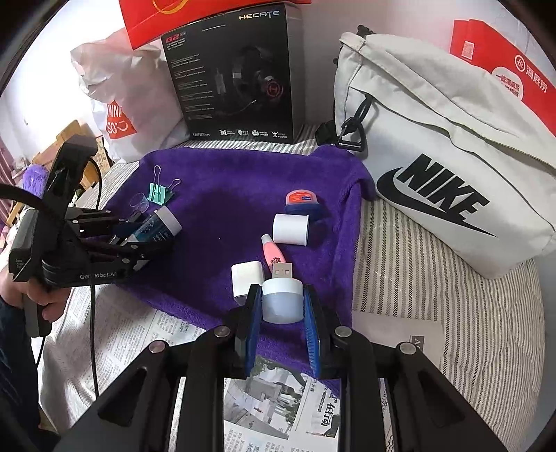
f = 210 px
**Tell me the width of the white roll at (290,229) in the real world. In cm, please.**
approx. 3.2 cm

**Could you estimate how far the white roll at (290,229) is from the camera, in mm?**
approx. 190 mm

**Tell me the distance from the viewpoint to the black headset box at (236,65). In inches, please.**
approx. 8.9 in

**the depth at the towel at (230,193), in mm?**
approx. 259 mm

